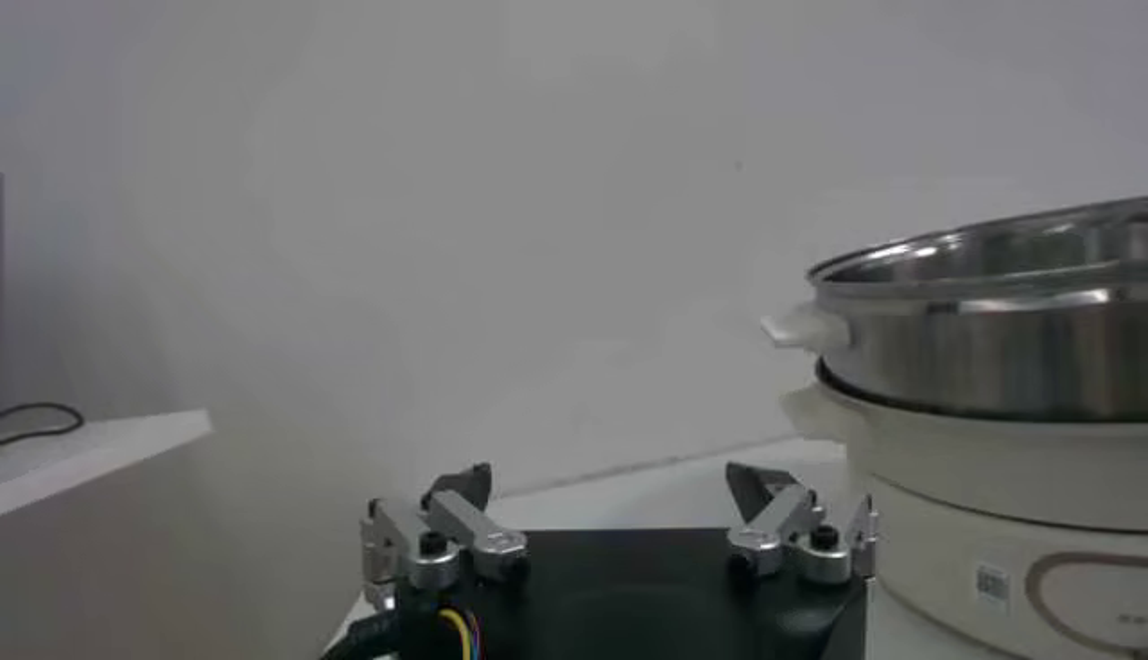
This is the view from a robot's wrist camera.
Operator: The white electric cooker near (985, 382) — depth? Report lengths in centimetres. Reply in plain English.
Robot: The white electric cooker near (985, 382) is at a depth of 29.4 centimetres.
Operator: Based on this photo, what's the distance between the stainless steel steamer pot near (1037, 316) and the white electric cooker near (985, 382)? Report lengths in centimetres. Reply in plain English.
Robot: The segment joining the stainless steel steamer pot near (1037, 316) and the white electric cooker near (985, 382) has a length of 4.1 centimetres.
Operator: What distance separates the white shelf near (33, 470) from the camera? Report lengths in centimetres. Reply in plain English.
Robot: The range from the camera to the white shelf near (33, 470) is 37.6 centimetres.
